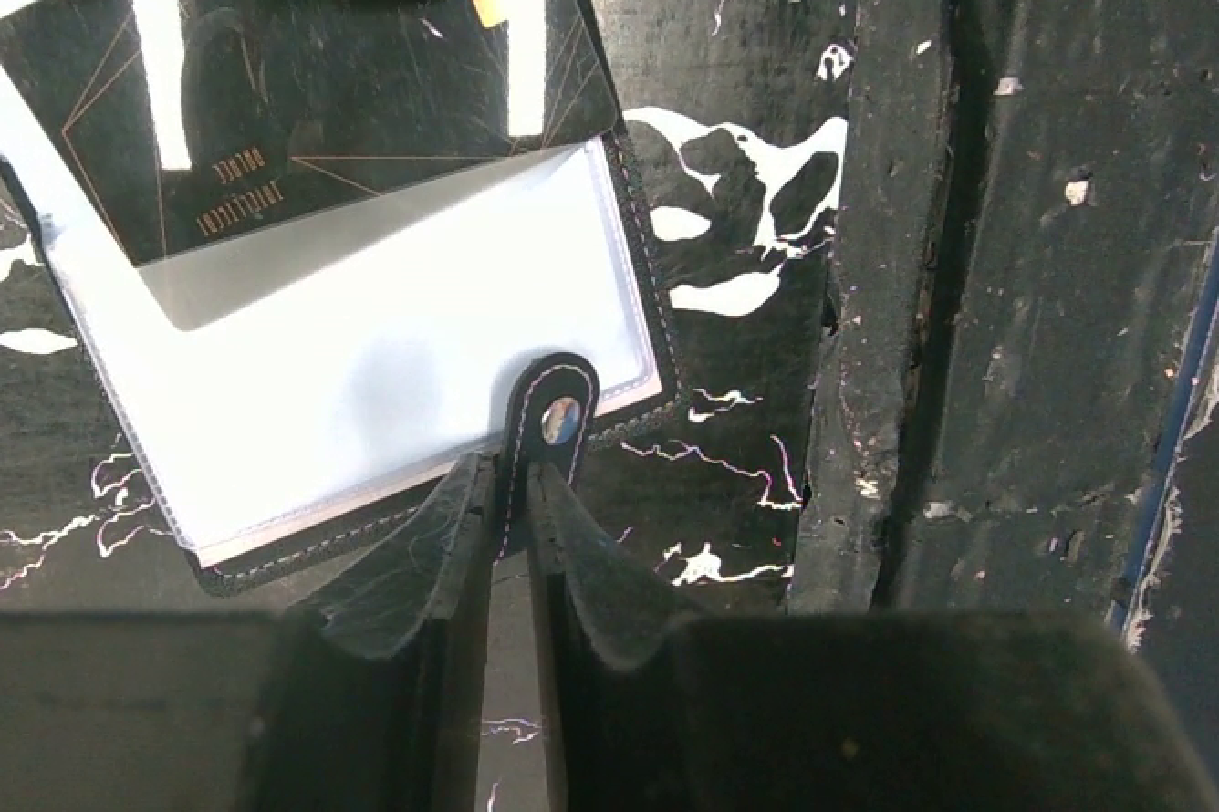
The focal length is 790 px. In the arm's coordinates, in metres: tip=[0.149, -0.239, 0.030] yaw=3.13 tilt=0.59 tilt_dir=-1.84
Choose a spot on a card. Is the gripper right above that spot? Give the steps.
Card: at (256, 90)
Spot straight below the gripper: (501, 462)
Error right in the picture ≈ -0.040 m
Error up in the picture ≈ 0.069 m
Picture right, in the arm's axes = (cos(yaw), sin(yaw)) = (cos(3.13), sin(3.13)) = (-1.000, 0.012)
Picture up, in the arm's axes = (-sin(yaw), cos(yaw)) = (-0.012, -1.000)
Move = error right × picture right + error up × picture up = -0.040 × (-1.000, 0.012) + 0.069 × (-0.012, -1.000) = (0.039, -0.069) m
Target = tip + move = (0.149, -0.239) + (0.039, -0.069) = (0.188, -0.308) m
Length of the move = √(0.039² + (-0.069)²) = 0.079 m
Lined up (within 0.02 m)? 0.079 ≥ 0.02, so no
